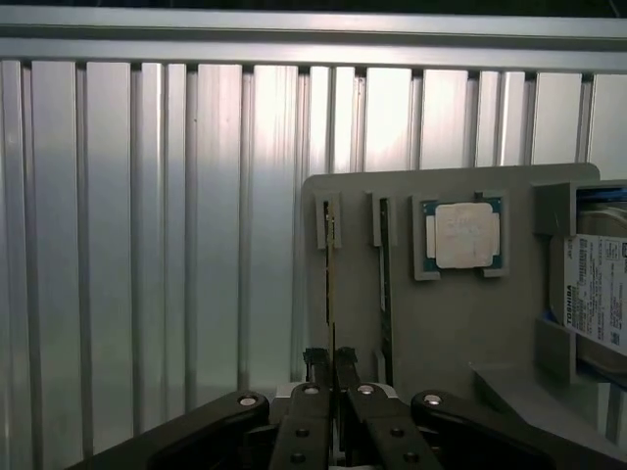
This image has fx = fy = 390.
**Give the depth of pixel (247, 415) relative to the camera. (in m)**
0.094 m

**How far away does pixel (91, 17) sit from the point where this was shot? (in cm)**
26.9 cm

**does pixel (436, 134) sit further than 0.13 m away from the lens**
Yes

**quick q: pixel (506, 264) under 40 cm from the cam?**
Yes

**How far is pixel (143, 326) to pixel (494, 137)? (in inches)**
11.4 in

